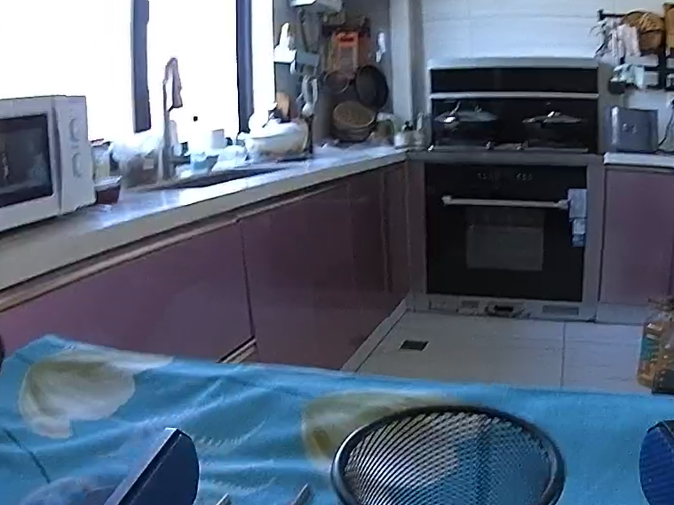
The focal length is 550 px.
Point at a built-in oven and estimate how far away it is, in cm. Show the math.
Location: (508, 230)
Edges: (425, 237), (588, 239)
Size in the image = √((588 − 425)² + (239 − 237)²) = 163 px
Physical size ≈ 75.6 cm
Distance from the camera = focal length × physical size / size in the image = 550 × 75.6 / 163 = 255.1 cm
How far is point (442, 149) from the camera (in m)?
2.449
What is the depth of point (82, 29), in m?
1.365
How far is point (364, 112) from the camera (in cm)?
282.0
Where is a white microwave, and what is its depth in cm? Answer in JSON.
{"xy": [14, 157], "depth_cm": 78.1}
